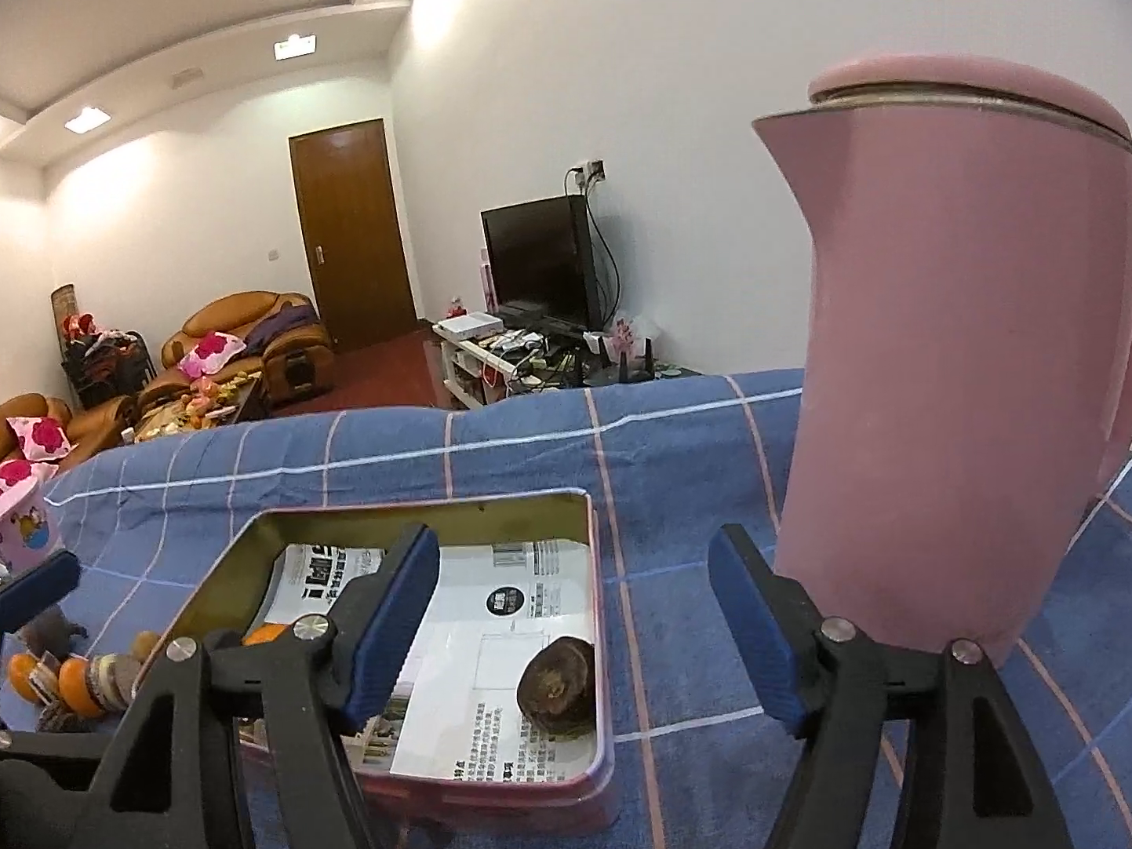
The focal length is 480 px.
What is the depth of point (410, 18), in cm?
259.9
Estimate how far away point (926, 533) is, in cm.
10.8
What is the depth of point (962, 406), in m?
0.091
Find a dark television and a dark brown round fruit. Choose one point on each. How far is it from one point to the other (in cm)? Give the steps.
Dark television: pixel (536, 241), depth ≈ 166.0 cm
Dark brown round fruit: pixel (558, 680), depth ≈ 15.1 cm
Gap in the image plane ≈ 69.5 cm
Depth gap = 166.0 − 15.1 = 150.9 cm
Total distance = √(gap in the image plane² + depth gap²) = √(69.5² + 150.9²) = 166.1 cm
